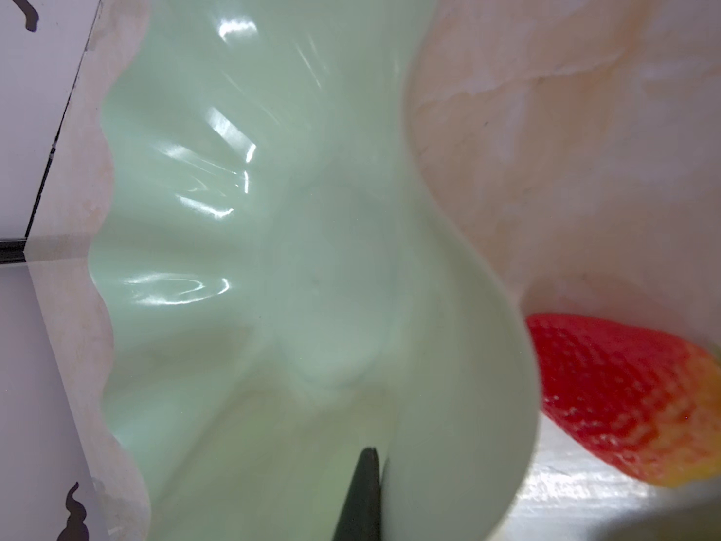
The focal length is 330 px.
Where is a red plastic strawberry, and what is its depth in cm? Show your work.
Pixel: (661, 408)
Edges: (669, 486), (712, 355)
Apparent size = √((712 − 669)² + (486 − 355)²) = 138 px
True size ≈ 3.3 cm
Depth = focal length × true size ÷ apparent size = 330 × 3.3 ÷ 138 = 7.9 cm
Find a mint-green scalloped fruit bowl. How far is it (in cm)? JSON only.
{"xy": [317, 329], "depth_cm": 17.3}
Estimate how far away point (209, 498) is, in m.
0.153
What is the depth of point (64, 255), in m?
0.436
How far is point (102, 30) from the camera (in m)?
0.281
